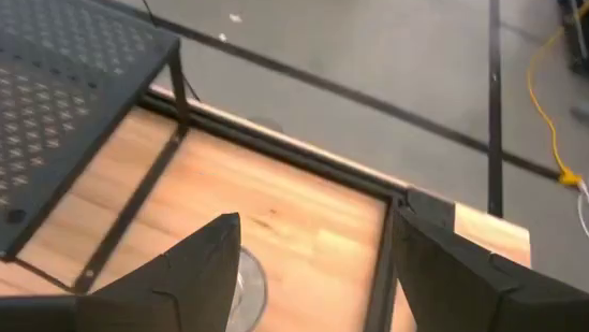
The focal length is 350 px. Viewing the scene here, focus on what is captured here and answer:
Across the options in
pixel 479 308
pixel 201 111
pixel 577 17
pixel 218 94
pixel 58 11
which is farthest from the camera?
pixel 577 17

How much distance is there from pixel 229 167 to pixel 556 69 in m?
2.497

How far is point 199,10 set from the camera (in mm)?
1807

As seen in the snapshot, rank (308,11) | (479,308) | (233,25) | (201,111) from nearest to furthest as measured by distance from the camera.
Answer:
(479,308) → (201,111) → (233,25) → (308,11)

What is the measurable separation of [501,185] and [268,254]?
1584 mm

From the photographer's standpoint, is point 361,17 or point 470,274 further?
point 361,17

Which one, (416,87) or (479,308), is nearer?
(479,308)

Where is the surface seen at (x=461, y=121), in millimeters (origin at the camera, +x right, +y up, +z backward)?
(847, 223, -1771)

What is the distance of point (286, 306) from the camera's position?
0.355 m

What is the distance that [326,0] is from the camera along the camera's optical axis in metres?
2.058

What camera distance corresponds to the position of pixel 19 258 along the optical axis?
32.5cm

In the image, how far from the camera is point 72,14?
0.998 feet

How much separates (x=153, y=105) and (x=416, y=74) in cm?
172.9

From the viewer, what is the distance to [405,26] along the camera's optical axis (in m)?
2.081

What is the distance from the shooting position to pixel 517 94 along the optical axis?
1.965 meters

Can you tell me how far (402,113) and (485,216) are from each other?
134.9 centimetres

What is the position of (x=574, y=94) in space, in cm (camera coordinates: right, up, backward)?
(165.3, 42.5, -206.6)

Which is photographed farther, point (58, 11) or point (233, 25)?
point (233, 25)

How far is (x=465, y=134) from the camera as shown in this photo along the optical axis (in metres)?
1.732

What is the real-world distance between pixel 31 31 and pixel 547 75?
100.85 inches

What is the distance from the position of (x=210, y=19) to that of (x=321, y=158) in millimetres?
1619

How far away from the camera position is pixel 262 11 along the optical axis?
6.232 feet

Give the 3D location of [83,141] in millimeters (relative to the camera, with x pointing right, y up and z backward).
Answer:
(-152, 18, -246)
